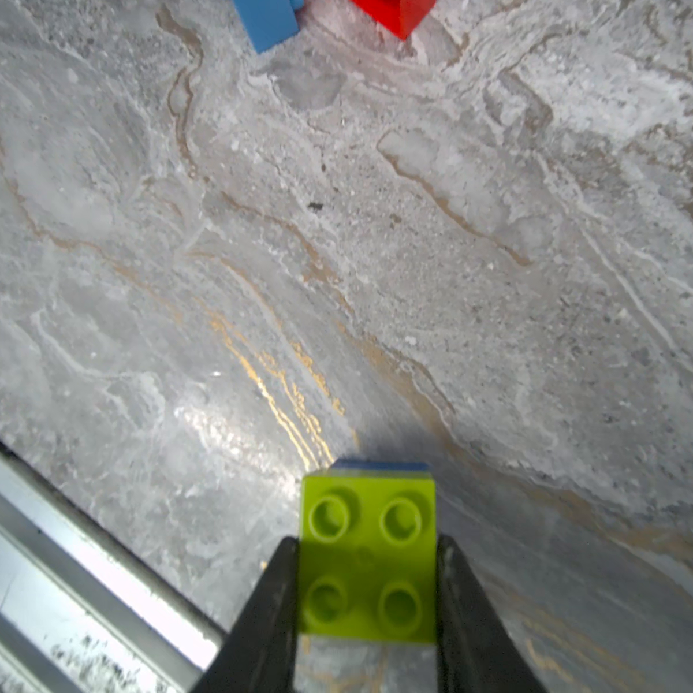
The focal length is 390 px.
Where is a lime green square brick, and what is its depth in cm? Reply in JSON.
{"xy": [366, 525], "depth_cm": 8.8}
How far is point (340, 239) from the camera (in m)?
0.141
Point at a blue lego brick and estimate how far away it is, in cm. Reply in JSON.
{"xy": [269, 22], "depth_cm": 14.4}
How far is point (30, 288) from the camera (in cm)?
15.3
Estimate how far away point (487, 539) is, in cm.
12.3
